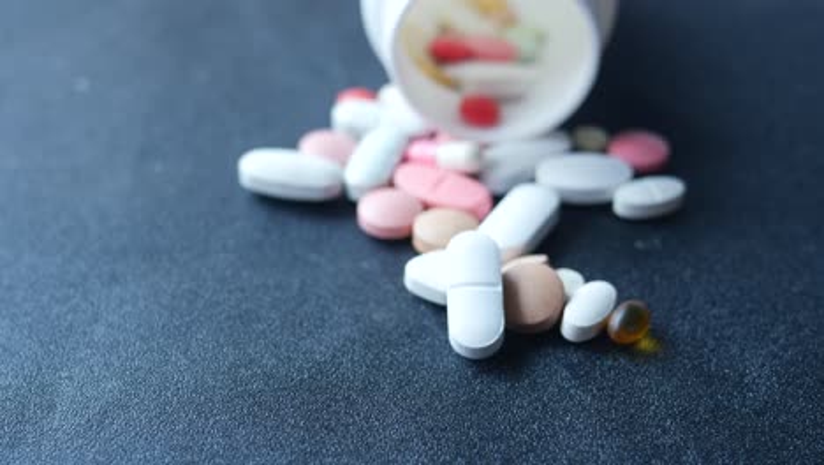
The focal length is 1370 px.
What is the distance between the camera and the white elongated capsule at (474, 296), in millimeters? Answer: Approx. 189 millimeters.
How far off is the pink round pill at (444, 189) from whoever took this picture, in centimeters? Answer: Approx. 21.2 centimeters.
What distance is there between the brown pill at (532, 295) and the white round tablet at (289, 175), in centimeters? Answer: Approx. 4.5 centimeters.
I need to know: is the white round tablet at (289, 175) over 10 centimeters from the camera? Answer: Yes.
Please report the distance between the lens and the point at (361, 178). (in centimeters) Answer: Approx. 21.3 centimeters.
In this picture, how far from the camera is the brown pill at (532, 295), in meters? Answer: Approx. 0.192 meters.
